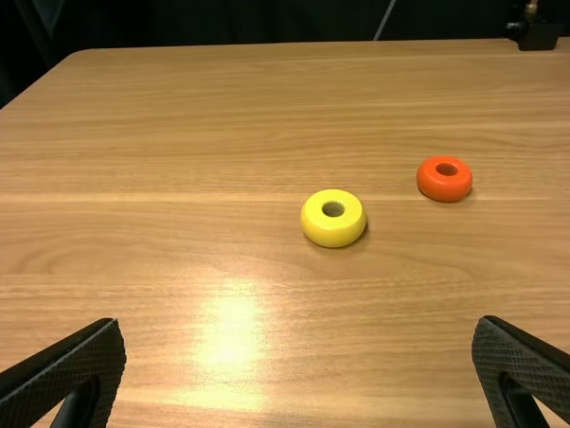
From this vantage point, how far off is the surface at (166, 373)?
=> 21.3 cm
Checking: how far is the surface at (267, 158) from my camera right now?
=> 35.6 cm
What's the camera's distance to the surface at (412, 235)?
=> 27.4 cm
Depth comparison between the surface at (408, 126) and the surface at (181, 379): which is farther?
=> the surface at (408, 126)
